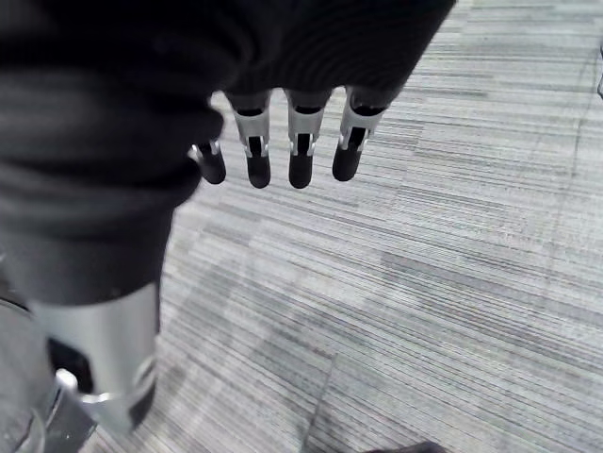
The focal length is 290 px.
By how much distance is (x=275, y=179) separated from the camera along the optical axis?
27.80 inches

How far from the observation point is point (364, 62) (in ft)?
0.251

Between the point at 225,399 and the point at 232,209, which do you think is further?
the point at 232,209

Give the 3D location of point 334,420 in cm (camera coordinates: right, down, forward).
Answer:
(6.2, 27.4, 45.8)

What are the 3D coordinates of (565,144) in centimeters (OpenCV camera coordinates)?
(43.8, -15.9, 47.4)

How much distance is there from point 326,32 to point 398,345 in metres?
0.472

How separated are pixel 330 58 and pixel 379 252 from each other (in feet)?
1.585

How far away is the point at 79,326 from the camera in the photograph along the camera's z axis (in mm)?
88

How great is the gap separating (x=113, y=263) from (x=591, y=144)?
66.1 cm

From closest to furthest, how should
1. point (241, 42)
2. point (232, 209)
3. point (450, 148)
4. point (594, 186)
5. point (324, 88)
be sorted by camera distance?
point (241, 42) < point (324, 88) < point (594, 186) < point (450, 148) < point (232, 209)

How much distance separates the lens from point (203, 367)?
0.589 meters

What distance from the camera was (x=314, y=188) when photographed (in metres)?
0.649

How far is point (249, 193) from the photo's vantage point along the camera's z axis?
28.51 inches

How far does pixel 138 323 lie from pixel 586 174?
2.034ft

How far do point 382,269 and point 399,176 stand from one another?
7.58 inches

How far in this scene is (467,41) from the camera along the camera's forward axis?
63.7cm

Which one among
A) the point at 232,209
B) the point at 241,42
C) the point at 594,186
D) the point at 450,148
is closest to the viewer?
the point at 241,42

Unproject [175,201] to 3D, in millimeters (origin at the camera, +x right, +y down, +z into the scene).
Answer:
(-29, -10, 72)

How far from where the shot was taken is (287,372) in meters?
0.517

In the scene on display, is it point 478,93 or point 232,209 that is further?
point 232,209

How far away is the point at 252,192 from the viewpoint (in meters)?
0.722

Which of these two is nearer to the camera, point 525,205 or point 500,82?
point 525,205

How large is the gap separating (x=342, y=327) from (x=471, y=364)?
0.630ft
